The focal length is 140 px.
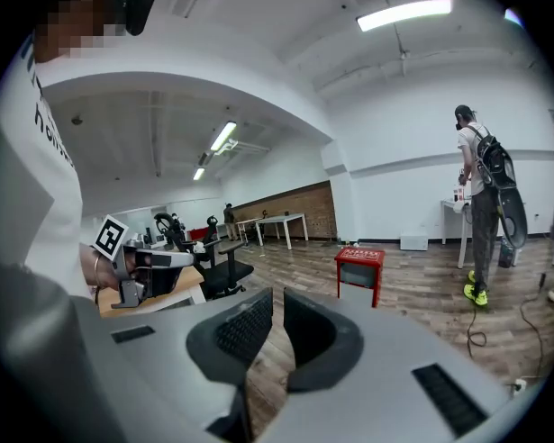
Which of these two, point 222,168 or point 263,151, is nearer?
point 263,151

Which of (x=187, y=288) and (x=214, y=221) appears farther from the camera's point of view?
(x=214, y=221)

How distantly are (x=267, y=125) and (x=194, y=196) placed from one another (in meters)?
4.689

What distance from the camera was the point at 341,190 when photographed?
255.3 centimetres

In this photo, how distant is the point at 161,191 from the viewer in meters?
4.802

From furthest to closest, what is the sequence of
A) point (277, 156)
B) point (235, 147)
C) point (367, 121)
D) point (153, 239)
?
point (153, 239), point (277, 156), point (235, 147), point (367, 121)

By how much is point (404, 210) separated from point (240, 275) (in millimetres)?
2814

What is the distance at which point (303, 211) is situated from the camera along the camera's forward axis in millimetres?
3561

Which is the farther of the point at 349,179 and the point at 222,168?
the point at 222,168

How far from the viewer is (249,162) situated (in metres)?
4.591

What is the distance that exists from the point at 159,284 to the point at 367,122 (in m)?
3.234

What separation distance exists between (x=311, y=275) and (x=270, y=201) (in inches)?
118.95

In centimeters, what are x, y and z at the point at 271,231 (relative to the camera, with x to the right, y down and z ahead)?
(-18.6, 35.6, 465.4)

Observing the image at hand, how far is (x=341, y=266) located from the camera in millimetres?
1071

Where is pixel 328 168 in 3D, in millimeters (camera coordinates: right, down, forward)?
(1023, -1056, 2536)

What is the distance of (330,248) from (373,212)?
1.125 metres

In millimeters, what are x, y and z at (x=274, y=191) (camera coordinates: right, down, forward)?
(-83, -906, 4037)

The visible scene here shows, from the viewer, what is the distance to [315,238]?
3.442 m

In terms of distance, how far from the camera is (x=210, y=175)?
603.3cm

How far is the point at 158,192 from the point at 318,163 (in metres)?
6.257

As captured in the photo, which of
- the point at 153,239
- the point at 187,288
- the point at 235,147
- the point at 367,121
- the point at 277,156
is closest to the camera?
the point at 187,288

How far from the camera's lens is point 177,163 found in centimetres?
432.2

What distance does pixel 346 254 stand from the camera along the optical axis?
3.399 feet
